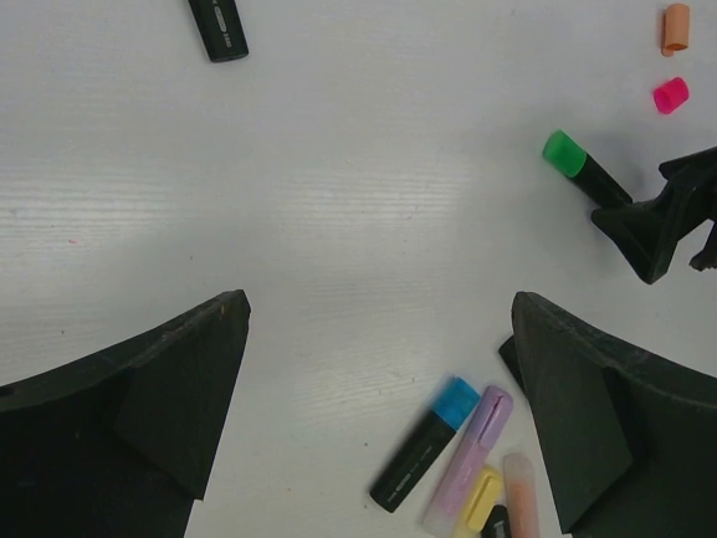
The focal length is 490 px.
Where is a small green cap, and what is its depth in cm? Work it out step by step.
Position in the image: (562, 152)
Endpoints: (548, 140), (581, 169)
Size in pixels = √((581 − 548)² + (169 − 140)²) = 44 px
Physical size ≈ 3.7 cm
Distance from the camera = focal length × physical size ÷ size in pixels = 490 × 3.7 ÷ 44 = 41.2 cm
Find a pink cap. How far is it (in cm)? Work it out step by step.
Position in the image: (670, 96)
Endpoints: (656, 104), (686, 87)
Size in pixels = √((686 − 656)² + (104 − 87)²) = 34 px
Physical size ≈ 3.4 cm
Distance from the camera = focal length × physical size ÷ size in pixels = 490 × 3.4 ÷ 34 = 49.0 cm
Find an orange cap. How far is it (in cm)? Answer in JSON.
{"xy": [677, 13], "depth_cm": 45.2}
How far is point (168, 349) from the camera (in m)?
0.099
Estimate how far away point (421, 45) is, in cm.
35.6
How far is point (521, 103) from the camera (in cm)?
39.5
